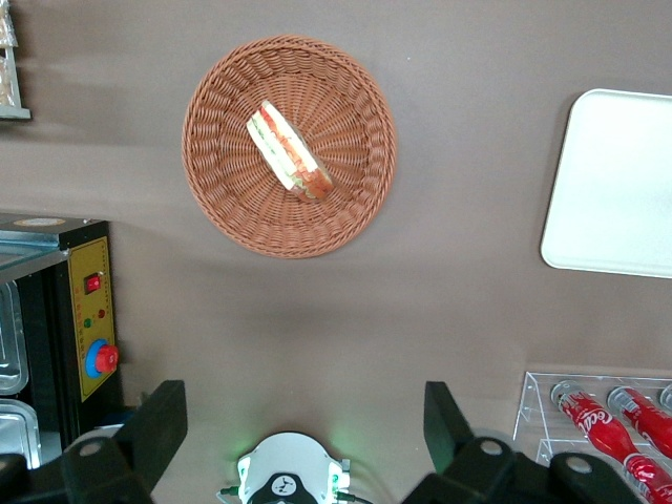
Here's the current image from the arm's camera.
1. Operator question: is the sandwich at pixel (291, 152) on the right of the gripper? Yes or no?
No.
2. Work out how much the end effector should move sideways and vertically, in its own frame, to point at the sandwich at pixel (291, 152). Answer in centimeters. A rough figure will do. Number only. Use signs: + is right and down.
[-4, -12]
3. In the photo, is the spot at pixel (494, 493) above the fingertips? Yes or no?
No.
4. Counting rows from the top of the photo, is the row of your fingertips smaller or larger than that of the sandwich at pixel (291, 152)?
Larger.
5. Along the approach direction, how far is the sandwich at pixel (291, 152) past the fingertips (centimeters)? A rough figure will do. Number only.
37
